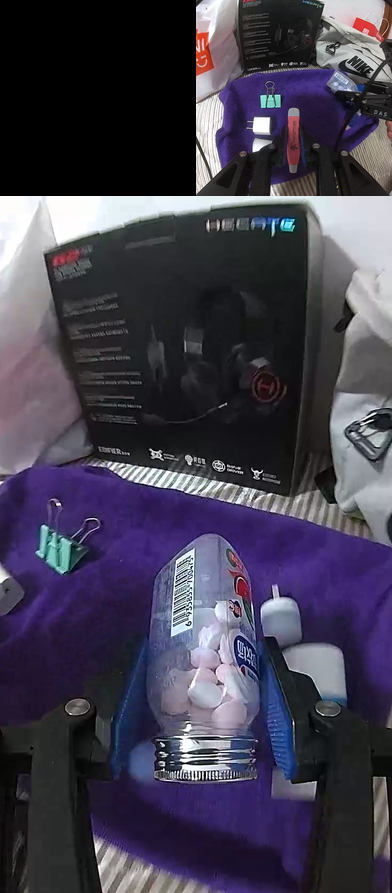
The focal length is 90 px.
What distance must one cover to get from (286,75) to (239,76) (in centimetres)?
14.1

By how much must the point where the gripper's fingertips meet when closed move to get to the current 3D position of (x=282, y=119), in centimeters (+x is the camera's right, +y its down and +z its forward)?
(-2.0, -0.3, 4.6)

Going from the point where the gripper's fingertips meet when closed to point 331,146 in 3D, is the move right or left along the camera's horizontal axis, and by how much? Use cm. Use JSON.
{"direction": "right", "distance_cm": 7.5}

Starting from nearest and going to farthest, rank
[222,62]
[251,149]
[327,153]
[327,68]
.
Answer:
[327,153] → [251,149] → [222,62] → [327,68]

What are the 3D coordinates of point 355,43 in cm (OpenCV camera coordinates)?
(20.7, -18.7, 22.2)

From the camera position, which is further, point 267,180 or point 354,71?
point 354,71

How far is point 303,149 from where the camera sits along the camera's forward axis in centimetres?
7.9

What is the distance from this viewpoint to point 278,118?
0.172 metres

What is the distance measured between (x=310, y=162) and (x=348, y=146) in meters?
0.138

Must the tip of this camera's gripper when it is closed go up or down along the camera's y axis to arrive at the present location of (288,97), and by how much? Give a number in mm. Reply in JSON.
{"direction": "up", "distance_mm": 46}

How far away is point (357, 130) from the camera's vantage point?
0.580 feet

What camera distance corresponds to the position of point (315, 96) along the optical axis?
0.728 ft

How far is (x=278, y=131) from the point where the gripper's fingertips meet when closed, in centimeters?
4.3

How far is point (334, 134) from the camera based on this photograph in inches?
6.57

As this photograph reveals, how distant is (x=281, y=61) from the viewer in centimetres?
25.8

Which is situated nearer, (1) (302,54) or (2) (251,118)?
(2) (251,118)

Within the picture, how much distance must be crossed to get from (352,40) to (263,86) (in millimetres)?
303

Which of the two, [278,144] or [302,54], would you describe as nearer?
[278,144]

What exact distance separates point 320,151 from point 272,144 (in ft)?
0.147

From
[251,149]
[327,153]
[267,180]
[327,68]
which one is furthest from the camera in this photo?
[327,68]

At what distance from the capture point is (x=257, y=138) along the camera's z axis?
0.405ft

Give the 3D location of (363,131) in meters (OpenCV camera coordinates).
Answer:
(0.174, 0.079, 0.173)

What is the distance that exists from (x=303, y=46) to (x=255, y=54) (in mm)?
138

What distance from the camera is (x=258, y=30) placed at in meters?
0.164

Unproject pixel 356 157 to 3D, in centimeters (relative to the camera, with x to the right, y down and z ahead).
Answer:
(13.9, 12.9, 13.8)

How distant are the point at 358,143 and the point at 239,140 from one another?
228 mm

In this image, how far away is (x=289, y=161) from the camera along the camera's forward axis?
0.309 feet
